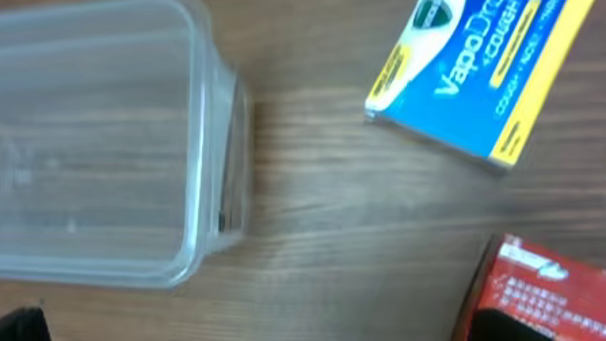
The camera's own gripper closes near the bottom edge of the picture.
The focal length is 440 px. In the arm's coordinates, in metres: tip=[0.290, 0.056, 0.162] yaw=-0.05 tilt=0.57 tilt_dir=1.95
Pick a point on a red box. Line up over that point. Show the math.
Red box: pixel (599, 313)
Spot straight below the gripper: (328, 253)
Error right in the picture ≈ 0.125 m
Error up in the picture ≈ -0.021 m
Picture right, in the arm's axes = (cos(yaw), sin(yaw)) = (cos(-0.05), sin(-0.05)) = (0.999, -0.050)
Picture up, in the arm's axes = (-sin(yaw), cos(yaw)) = (0.050, 0.999)
Move = error right · picture right + error up · picture up = 0.125 · (0.999, -0.050) + (-0.021) · (0.050, 0.999) = (0.124, -0.027) m
Target = tip + move = (0.290, 0.056) + (0.124, -0.027) = (0.414, 0.029) m
Distance to move = √(0.124² + (-0.027)²) = 0.127 m
Lined up before moving (within 0.02 m)? 0.127 ≥ 0.02, so no
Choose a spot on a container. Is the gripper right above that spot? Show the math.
Container: pixel (35, 129)
Spot straight below the gripper: (328, 253)
Error right in the picture ≈ -0.221 m
Error up in the picture ≈ 0.086 m
Picture right, in the arm's axes = (cos(yaw), sin(yaw)) = (cos(-0.05), sin(-0.05)) = (0.999, -0.050)
Picture up, in the arm's axes = (-sin(yaw), cos(yaw)) = (0.050, 0.999)
Move = error right · picture right + error up · picture up = -0.221 · (0.999, -0.050) + 0.086 · (0.050, 0.999) = (-0.216, 0.097) m
Target = tip + move = (0.290, 0.056) + (-0.216, 0.097) = (0.074, 0.153) m
Distance to move = √((-0.216)² + 0.097²) = 0.237 m
Lined up (within 0.02 m)? 0.237 ≥ 0.02, so no
